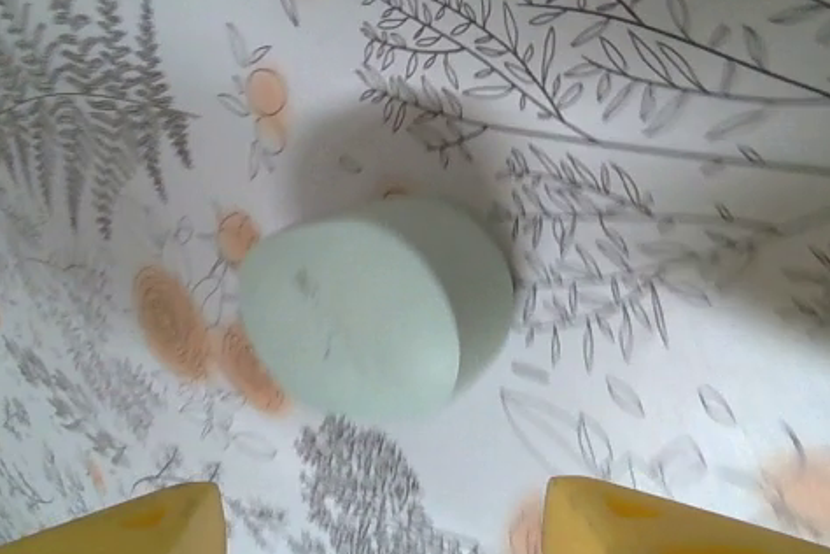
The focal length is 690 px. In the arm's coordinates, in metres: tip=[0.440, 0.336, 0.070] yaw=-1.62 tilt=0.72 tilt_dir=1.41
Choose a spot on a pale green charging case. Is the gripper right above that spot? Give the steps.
Pale green charging case: at (377, 307)
Going straight down, the gripper lands at: (560, 361)
Gap right in the image ≈ -0.023 m
Gap up in the image ≈ 0.014 m
Image right, in the arm's axes = (cos(yaw), sin(yaw)) = (cos(-1.62), sin(-1.62)) = (-0.049, -0.999)
Image up, in the arm's axes = (-sin(yaw), cos(yaw)) = (0.999, -0.049)
Move = gap right · image right + gap up · image up = -0.023 · (-0.049, -0.999) + 0.014 · (0.999, -0.049) = (0.015, 0.022) m
Target = tip + move = (0.440, 0.336) + (0.015, 0.022) = (0.455, 0.358) m
Distance to move = √(0.015² + 0.022²) = 0.027 m
Lined up (within 0.02 m)? 0.027 ≥ 0.02, so no
